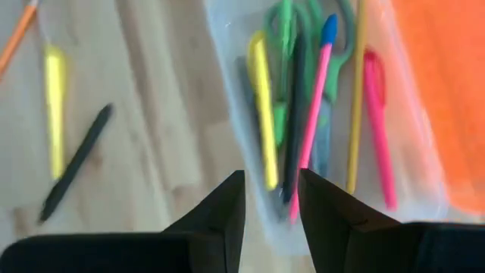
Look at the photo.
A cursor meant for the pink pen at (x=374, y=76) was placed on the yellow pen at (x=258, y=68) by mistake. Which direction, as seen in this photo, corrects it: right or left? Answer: right
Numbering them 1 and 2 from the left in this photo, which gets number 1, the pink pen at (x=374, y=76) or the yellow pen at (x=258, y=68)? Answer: the yellow pen
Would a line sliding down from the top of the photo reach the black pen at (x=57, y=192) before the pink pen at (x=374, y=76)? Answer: no
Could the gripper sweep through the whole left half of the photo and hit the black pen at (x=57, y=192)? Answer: yes
